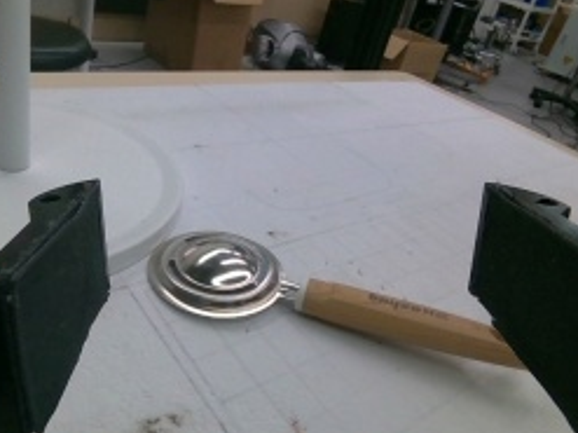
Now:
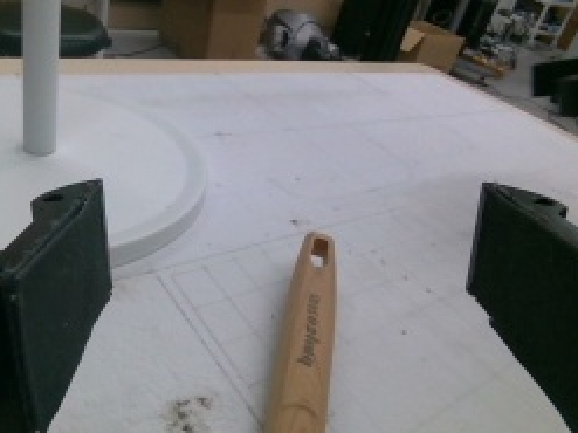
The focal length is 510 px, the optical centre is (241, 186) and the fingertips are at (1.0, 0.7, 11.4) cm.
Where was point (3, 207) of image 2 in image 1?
out of view
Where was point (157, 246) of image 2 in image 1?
[131, 261]
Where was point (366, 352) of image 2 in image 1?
[340, 363]
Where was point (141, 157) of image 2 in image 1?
[117, 171]
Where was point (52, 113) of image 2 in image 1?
[26, 128]
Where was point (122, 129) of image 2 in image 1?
[99, 143]
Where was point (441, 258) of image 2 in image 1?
[418, 267]
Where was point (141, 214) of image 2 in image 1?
[116, 228]
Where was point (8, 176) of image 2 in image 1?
out of view
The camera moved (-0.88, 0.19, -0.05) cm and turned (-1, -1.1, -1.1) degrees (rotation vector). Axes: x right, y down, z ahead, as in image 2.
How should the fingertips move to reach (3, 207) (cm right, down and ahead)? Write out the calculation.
Same point in image 1: out of view, so can't triangulate
Depth ≈ 25.9 cm
Right of the camera = (x - centre x) × depth / focal length = (3 - 241) × 25.9 / 510 = -12.1 cm
Down from the camera = (y - centre y) × depth / focal length = (207 - 186) × 25.9 / 510 = 1.1 cm
From the fingertips = (right, down, depth) - fingertips = (-12.1, 1.1, 25.9) - (1.0, 0.7, 11.4) = (-13.1, 0.4, 14.5) cm
Is that point where the fingertips would close? no
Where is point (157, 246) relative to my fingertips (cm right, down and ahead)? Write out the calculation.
Same point in image 1: (131, 261)
Lens distortion: small
Corrected for the turn = (131, 261) rotated by (1, 1.1, 1.1) degrees = (140, 250)
Parallax in x = 140 - 157 = -17 px
Pixels from centre = 140 - 241 = -101 px
Depth = (focal length × move right - pixels from centre × move ahead) / parallax = (510 × (-0.88) - (-101) × (-0.05)) / (-17) = (-448.8 - 5.05) / (-17) = -453.85 / (-17) = 26.7 cm
Right of the camera = (x - centre x) × depth / focal length = (157 - 241) × 26.7 / 510 = -4.4 cm
Down from the camera = (y - centre y) × depth / focal length = (246 - 186) × 26.7 / 510 = 3.1 cm
From the fingertips = (right, down, depth) - fingertips = (-4.4, 3.1, 26.7) - (1.0, 0.7, 11.4) = (-5.4, 2.4, 15.3) cm
Is that point where the fingertips would close? no
